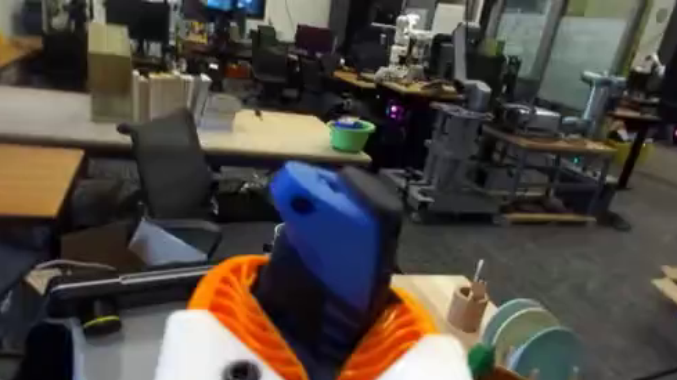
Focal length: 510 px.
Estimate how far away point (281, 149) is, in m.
2.251
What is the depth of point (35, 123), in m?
2.080
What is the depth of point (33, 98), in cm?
249.9
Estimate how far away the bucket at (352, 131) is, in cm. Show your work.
Real span: about 17.6 cm
Edges: (331, 136), (368, 136)
Span in pixels = 368 - 331 = 37 px
Distance from the camera = focal length * real span / span in pixels = 510 * 17.6 / 37 = 242.6 cm
